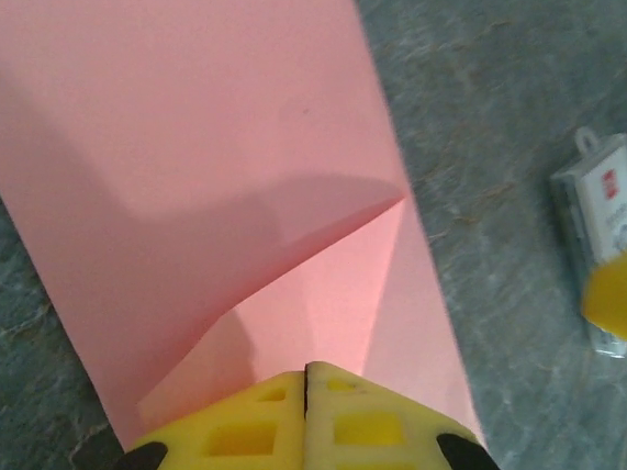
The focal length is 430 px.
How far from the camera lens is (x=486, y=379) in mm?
156

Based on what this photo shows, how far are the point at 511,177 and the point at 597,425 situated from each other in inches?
5.10

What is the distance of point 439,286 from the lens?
0.468 feet

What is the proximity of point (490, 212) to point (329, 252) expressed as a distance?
0.075 m

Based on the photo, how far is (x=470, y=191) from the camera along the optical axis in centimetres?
15.3

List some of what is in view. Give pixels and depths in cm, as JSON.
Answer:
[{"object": "small white box", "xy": [609, 211], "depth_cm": 19.2}]

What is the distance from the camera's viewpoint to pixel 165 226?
9.3 centimetres

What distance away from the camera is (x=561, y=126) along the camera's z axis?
19.2 cm

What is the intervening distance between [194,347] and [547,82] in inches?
7.15

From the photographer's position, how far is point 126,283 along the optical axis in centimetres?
8.8

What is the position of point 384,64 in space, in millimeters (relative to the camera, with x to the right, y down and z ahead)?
(22, -52, 131)

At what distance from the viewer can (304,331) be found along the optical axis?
0.112 m

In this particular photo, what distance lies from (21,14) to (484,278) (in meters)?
0.151

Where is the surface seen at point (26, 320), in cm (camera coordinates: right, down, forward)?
(-5.3, 1.6, 7.8)

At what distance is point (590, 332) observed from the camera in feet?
0.656

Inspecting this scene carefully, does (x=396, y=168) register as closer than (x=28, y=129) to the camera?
No

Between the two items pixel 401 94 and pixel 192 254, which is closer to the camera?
pixel 192 254

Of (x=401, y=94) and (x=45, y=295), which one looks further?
(x=401, y=94)
